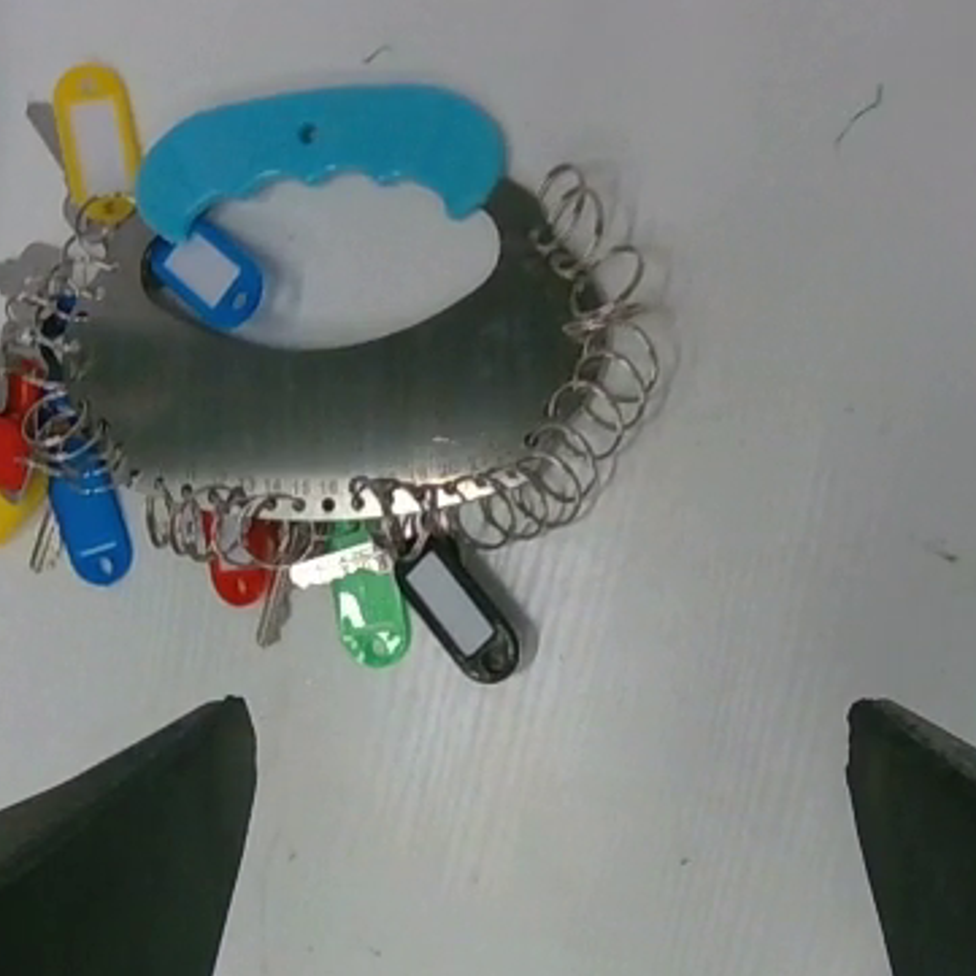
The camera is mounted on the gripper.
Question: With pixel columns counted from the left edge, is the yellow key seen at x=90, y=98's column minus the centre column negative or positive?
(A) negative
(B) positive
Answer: A

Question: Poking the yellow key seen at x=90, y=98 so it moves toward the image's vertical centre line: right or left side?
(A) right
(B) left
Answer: B

